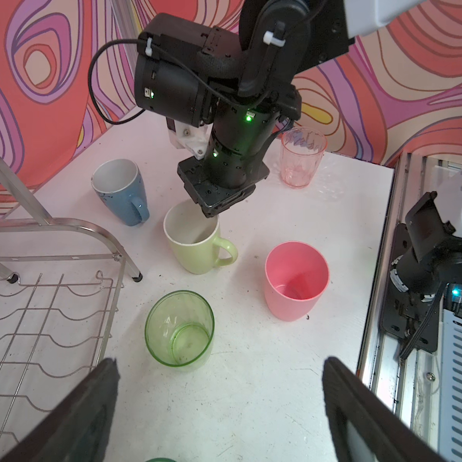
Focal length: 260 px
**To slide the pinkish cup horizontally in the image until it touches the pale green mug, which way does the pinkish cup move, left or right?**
left

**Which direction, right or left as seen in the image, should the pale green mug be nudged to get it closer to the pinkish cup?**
right

